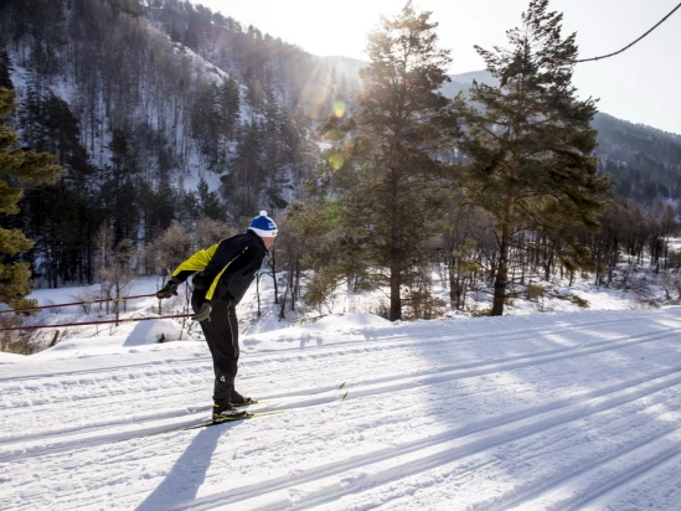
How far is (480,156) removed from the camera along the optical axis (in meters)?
11.8

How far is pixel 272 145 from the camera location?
74243 mm

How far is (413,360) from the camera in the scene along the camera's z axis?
5535mm

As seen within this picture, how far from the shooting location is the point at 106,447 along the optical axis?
9.94ft

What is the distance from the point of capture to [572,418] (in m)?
3.98

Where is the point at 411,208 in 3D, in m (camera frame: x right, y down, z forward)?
(2.09, -1.39, 11.68)

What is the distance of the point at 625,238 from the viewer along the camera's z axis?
57317mm

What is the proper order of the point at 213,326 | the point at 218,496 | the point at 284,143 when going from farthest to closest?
the point at 284,143 > the point at 213,326 > the point at 218,496

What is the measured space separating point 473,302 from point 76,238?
137 ft

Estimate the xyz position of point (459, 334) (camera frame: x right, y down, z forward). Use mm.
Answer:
(2126, 1411, 7055)

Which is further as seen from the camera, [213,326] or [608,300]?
[608,300]

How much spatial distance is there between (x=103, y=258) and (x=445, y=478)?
41157 millimetres

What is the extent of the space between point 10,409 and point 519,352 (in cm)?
640

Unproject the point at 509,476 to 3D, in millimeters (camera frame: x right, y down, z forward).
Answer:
(1254, 1651, 2948)

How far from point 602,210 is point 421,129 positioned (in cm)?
591

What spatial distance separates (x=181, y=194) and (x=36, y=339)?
138 feet

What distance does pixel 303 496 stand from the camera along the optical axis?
257 centimetres

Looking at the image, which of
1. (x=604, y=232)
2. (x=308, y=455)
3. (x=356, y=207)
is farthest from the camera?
(x=604, y=232)

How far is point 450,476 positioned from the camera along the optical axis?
2.92 metres

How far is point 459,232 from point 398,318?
32.5m

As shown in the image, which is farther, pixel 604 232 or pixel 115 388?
pixel 604 232

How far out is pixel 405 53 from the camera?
11.7m

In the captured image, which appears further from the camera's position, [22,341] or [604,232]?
[604,232]
